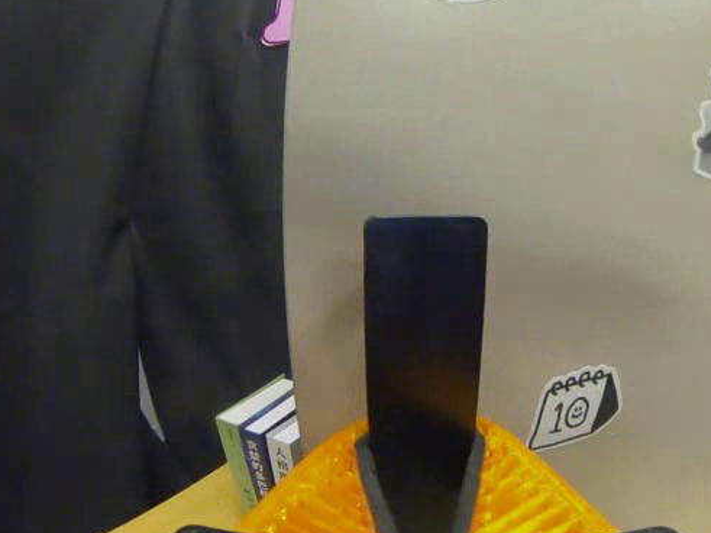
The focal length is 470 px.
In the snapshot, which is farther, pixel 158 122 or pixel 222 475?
pixel 158 122

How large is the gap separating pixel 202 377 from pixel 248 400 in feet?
1.344

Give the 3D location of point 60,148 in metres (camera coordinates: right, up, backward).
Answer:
(-0.620, 0.254, -0.811)

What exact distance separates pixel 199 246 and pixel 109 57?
1.761ft

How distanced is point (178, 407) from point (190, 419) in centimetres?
4.0

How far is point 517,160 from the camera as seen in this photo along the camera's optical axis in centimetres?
14.6

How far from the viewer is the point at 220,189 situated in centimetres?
89.5

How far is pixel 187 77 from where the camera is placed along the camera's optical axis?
0.910m

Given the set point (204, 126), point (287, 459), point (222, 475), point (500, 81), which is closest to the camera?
point (500, 81)

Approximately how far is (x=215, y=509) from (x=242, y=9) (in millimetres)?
1096

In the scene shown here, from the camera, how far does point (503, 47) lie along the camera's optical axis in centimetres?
13.8

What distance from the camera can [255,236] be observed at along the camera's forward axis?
878 millimetres

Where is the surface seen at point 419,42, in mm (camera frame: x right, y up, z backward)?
(18, 82, -136)

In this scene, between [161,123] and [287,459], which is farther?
[161,123]

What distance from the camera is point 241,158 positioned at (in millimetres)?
874

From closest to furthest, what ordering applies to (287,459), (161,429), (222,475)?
(287,459) < (222,475) < (161,429)

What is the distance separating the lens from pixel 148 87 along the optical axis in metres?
0.944

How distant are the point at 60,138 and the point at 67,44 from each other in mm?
244

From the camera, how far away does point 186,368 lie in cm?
98.2

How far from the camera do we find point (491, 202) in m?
0.148

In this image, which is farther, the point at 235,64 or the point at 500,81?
the point at 235,64

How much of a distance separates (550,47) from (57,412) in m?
1.051

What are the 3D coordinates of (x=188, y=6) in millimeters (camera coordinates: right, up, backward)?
(-430, 683, -922)
